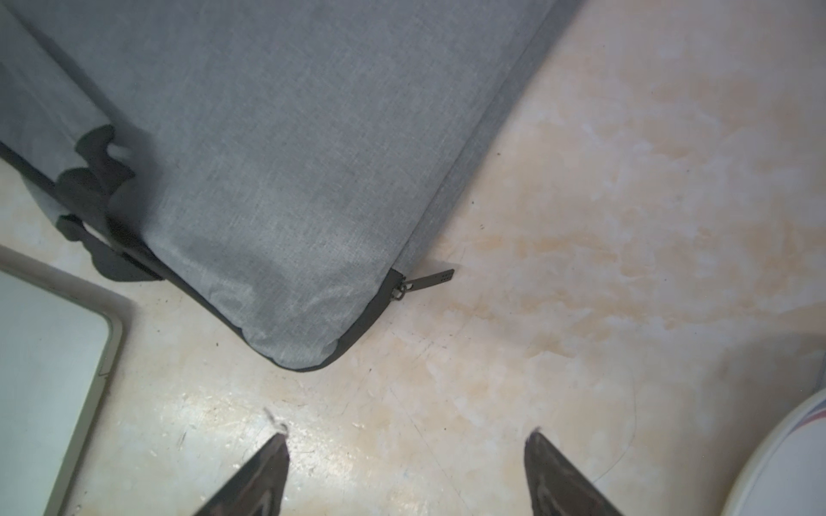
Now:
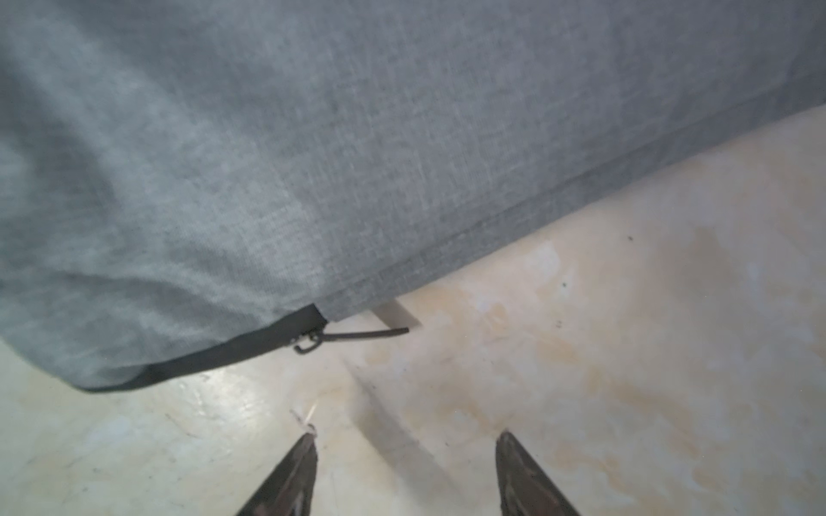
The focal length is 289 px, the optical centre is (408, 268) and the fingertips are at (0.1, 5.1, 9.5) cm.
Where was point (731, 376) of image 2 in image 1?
[611, 196]
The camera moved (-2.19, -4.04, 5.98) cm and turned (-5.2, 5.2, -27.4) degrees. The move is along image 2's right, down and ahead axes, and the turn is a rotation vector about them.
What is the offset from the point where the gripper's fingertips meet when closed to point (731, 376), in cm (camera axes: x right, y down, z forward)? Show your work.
In image 1: (611, 196)
Lens distortion: small
Corrected for the turn = (611, 196) rotated by (5.2, -5.2, 27.4) degrees = (592, 266)
Shift in x = 592 - 731 = -139 px
Pixels from centre = 592 - 408 = 184 px
Depth = (focal length · move right - pixels from centre · move ahead) / shift = (289 · (-2.19) - 184 · 5.98) / (-139) = (-632.91 - 1100.32) / (-139) = -1733.23 / (-139) = 12.5 cm
Right of the camera ≈ 14.0 cm
Down from the camera ≈ 4.3 cm
From the fingertips = (right, down, depth) - fingertips = (14.0, 4.3, 12.5) - (0.1, 5.1, 9.5) = (13.9, -0.8, 3.0) cm
Between the fingers? no
